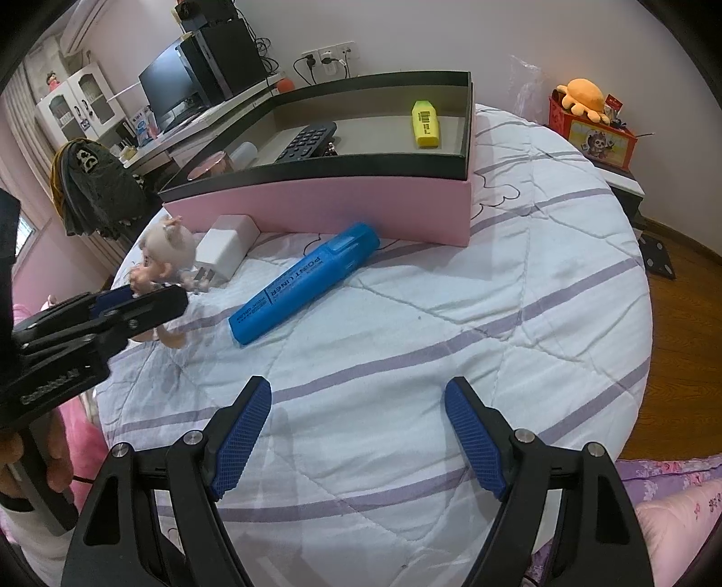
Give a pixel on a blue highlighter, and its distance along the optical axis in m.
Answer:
(305, 282), 0.154 m

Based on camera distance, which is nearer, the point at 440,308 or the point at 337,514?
the point at 337,514

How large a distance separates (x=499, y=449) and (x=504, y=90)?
3.898ft

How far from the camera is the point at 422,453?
0.317 ft

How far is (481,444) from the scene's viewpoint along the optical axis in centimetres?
7.4

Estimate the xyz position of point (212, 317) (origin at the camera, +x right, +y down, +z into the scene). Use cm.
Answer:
(-10.1, 1.5, 17.2)

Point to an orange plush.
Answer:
[583,99]

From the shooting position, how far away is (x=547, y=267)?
0.437 ft

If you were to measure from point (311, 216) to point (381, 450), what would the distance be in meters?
0.147

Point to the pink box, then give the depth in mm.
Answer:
[361,207], 161 mm

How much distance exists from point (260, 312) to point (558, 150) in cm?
29.7

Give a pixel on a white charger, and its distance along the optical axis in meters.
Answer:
[226,248], 0.187 meters

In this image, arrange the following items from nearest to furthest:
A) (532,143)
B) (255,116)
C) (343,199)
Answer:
(343,199) < (532,143) < (255,116)

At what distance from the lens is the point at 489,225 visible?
0.161m

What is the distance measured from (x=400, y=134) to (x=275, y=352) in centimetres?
24.3

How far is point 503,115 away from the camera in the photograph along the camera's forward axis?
25.4 centimetres

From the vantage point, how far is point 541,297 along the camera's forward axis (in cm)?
12.4

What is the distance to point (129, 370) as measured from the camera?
16.2 centimetres

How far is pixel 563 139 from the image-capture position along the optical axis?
8.16 inches

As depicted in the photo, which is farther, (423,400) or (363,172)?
(363,172)

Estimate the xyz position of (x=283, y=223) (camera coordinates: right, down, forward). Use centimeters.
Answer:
(-5.7, -5.2, 19.6)
